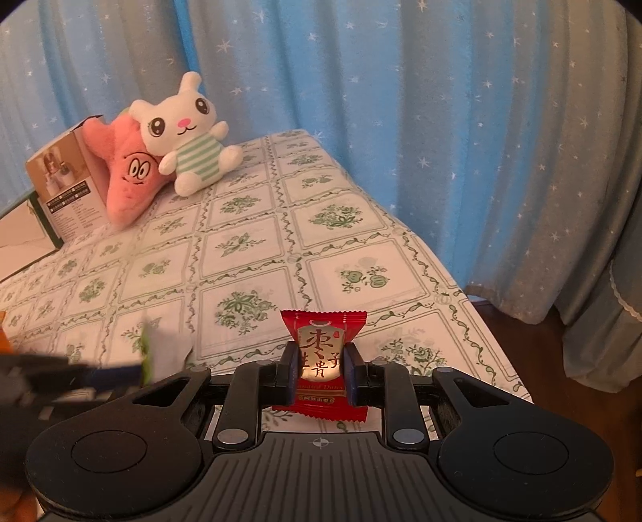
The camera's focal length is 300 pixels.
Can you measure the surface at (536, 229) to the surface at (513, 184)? The surface at (513, 184) lies at a distance from the surface at (536, 229) of about 173 millimeters.
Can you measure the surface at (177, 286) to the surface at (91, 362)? The surface at (91, 362) lies at a distance from the surface at (177, 286) of about 120 millimeters.
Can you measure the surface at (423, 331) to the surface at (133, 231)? The surface at (133, 231) lies at a distance from the surface at (423, 331) of about 401 millimeters.
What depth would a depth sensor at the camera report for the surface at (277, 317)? The camera sees the surface at (277, 317) at a depth of 230 millimeters.
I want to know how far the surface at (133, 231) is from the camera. Measured from the camera, the surface at (133, 231) is 374 millimeters away.
